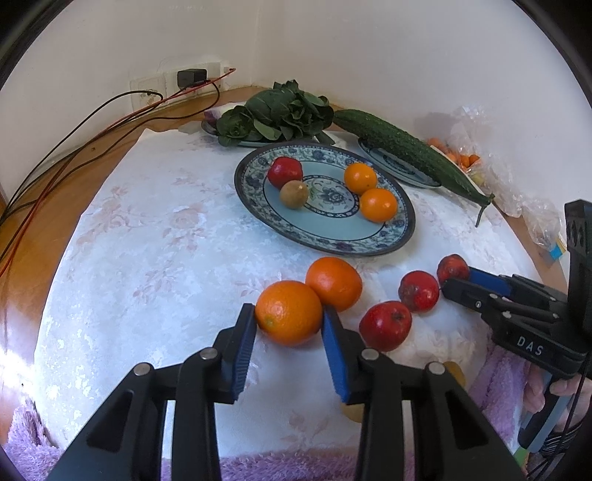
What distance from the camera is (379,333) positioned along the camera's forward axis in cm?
11.3

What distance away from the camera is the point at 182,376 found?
2.41 inches

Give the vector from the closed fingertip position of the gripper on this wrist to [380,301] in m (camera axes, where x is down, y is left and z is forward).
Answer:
(0.000, -0.068, 0.020)

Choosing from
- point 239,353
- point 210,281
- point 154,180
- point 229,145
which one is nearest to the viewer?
point 239,353

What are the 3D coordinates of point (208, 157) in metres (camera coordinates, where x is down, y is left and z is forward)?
(-0.113, 0.093, 0.241)

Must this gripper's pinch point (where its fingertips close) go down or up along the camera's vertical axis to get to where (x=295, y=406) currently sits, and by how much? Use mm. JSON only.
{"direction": "down", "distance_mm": 48}

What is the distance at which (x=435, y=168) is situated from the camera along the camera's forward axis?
0.813ft

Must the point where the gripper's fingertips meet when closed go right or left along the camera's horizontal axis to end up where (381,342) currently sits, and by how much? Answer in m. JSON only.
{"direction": "right", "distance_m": 0.054}

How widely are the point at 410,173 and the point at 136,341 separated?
378 millimetres

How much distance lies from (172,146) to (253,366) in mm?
288

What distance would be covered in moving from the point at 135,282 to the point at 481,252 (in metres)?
0.366

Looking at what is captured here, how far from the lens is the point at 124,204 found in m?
0.176

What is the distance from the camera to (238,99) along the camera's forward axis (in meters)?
0.461

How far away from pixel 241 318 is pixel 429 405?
0.086 meters

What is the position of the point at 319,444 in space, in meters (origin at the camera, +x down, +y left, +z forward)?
(0.102, -0.018, 0.088)

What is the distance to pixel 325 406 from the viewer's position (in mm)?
102

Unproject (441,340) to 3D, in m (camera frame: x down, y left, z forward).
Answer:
(0.067, -0.118, 0.134)

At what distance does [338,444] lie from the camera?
8.8 centimetres

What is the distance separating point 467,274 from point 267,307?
0.168 meters

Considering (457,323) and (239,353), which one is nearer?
(239,353)

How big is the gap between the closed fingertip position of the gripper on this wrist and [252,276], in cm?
3.5

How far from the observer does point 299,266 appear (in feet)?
0.526

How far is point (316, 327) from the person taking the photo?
11.0 cm

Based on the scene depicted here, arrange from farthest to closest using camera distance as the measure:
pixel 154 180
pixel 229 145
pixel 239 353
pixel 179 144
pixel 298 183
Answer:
pixel 179 144 > pixel 229 145 > pixel 154 180 > pixel 298 183 > pixel 239 353

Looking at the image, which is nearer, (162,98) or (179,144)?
(179,144)

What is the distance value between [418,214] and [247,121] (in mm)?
234

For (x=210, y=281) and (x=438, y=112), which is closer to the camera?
(x=210, y=281)
